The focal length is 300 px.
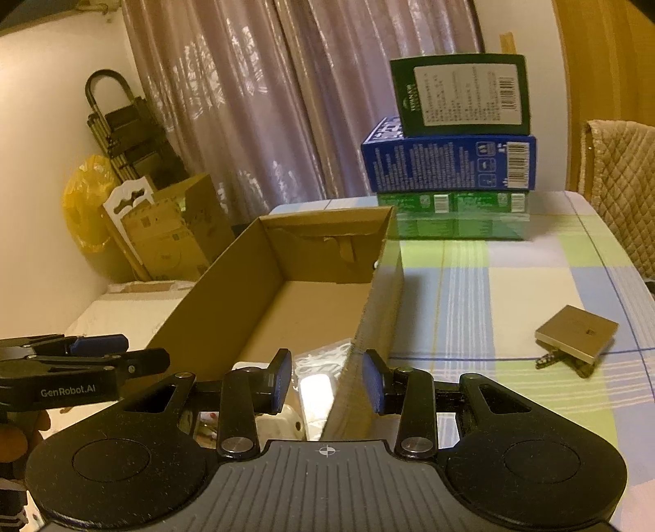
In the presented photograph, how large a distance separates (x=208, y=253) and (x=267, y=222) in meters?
0.849

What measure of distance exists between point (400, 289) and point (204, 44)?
1.675 meters

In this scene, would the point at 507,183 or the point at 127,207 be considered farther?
the point at 127,207

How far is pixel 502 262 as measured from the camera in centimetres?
42.9

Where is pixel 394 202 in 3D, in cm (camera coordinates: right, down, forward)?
(11.5, -13.7, 49.8)

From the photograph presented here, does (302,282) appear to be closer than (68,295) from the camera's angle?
Yes

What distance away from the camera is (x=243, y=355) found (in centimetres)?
41.8

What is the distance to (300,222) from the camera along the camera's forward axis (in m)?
0.438

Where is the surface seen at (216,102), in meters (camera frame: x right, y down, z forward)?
(-0.613, -1.004, 1.410)

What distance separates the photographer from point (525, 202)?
0.408 m

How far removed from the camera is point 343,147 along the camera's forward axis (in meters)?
1.429

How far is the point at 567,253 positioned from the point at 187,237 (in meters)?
1.213

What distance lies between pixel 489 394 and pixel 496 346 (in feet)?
0.970

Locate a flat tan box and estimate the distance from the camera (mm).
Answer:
(577, 334), 263 mm

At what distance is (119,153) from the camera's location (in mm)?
1327

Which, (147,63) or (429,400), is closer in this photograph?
(429,400)

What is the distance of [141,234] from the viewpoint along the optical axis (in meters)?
1.167

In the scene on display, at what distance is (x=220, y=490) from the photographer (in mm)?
43
